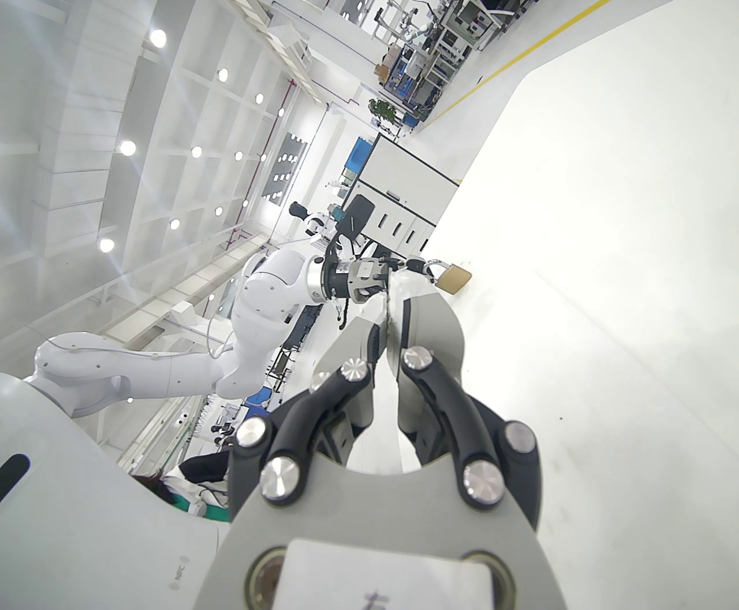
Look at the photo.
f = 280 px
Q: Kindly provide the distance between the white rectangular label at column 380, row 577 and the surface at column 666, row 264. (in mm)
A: About 236 millimeters, straight-line.
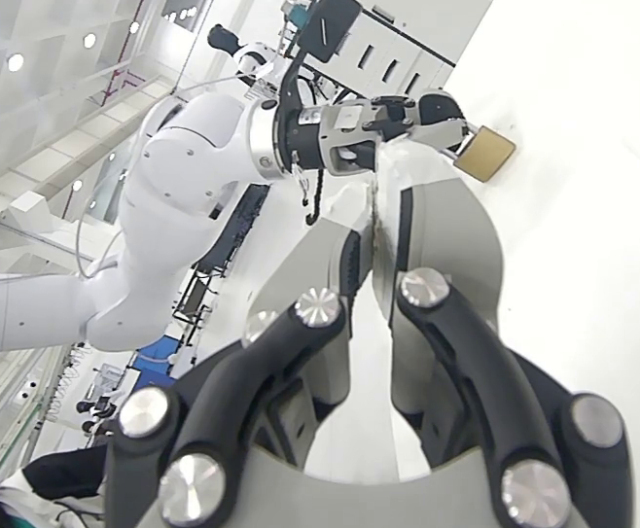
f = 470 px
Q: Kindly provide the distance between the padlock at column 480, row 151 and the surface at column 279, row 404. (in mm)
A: About 339 millimeters, straight-line.
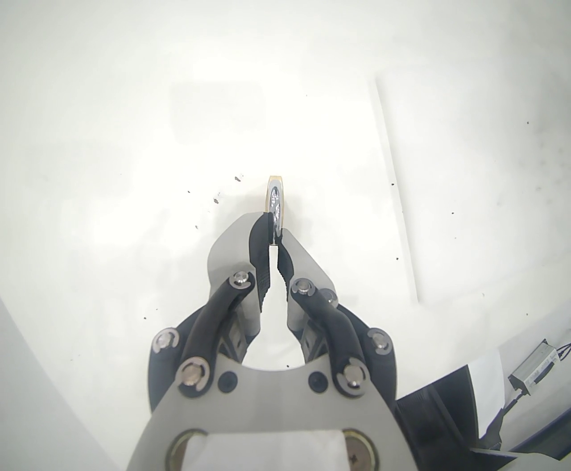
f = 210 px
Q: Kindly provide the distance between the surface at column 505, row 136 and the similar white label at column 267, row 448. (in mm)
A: About 274 millimeters, straight-line.
